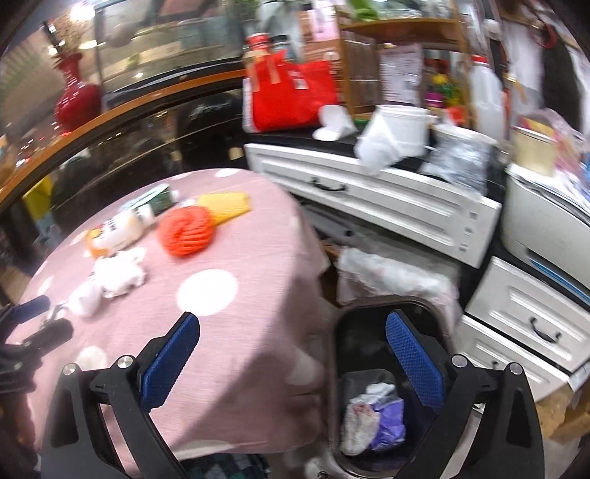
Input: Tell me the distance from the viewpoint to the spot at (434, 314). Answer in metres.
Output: approximately 0.34 metres
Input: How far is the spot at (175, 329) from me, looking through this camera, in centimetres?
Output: approximately 9 centimetres
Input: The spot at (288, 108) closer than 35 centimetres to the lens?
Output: nope
